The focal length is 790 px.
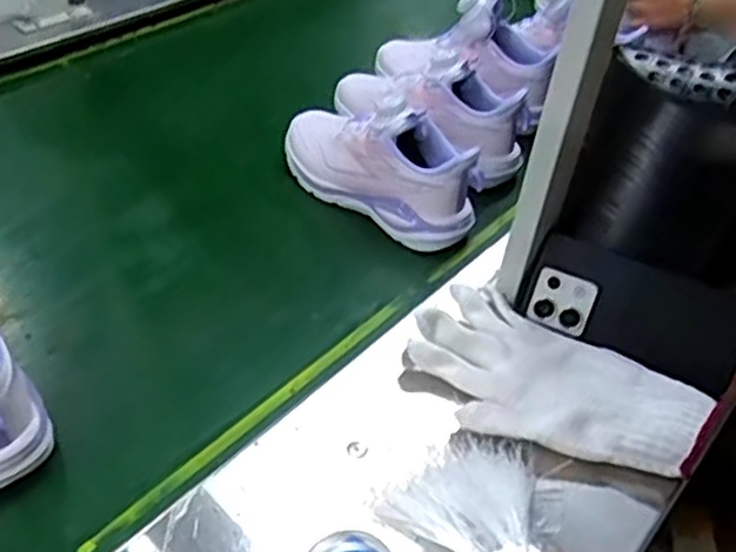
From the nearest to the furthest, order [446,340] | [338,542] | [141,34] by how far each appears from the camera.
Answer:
[338,542] < [446,340] < [141,34]

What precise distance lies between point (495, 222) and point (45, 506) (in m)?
0.47

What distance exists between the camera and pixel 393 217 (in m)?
0.74

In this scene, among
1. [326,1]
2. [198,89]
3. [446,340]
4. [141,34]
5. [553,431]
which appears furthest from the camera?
[326,1]

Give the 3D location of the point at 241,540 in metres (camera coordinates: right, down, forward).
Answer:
(-0.076, 0.159, 0.473)

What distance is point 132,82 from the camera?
2.875 feet

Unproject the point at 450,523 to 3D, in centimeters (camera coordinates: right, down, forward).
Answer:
(5.0, 15.0, 47.9)

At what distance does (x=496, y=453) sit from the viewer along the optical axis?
1.701ft

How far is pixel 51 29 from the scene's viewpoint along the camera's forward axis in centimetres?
93.1

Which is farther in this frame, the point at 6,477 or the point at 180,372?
the point at 180,372

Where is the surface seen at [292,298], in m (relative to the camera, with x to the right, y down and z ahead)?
(-0.064, 0.019, 0.667)

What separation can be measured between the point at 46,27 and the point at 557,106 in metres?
0.67

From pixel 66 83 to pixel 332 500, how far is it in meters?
0.62

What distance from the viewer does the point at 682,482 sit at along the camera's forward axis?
1.728 ft

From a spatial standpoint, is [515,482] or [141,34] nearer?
[515,482]

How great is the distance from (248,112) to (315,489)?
1.649 feet

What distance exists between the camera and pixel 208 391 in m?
0.58

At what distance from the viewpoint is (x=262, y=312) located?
2.082 ft

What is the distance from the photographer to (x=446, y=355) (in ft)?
1.89

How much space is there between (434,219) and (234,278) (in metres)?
0.19

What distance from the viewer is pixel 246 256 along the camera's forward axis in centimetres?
68.9

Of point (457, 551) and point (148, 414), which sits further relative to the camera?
point (148, 414)

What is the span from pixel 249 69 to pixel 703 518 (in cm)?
102.1
